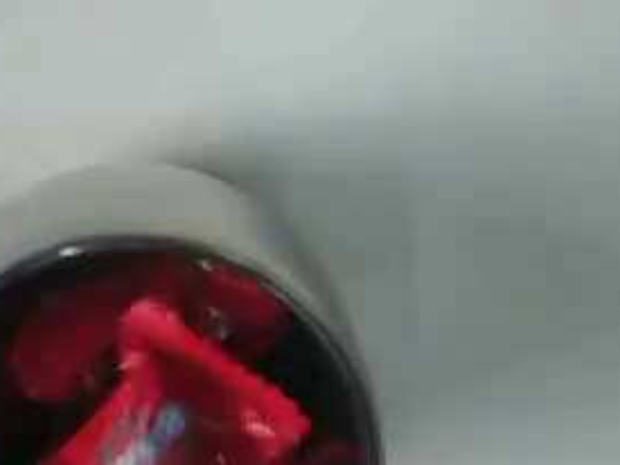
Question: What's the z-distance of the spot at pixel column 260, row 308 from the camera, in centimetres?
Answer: 18 cm

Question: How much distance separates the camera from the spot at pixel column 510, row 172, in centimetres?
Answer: 22 cm

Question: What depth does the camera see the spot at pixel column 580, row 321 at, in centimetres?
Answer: 23 cm

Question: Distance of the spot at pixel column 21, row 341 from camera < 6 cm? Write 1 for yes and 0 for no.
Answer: 0

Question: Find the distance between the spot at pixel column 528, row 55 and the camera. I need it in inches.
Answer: 9 in

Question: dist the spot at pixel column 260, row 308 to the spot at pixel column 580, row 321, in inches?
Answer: 3 in

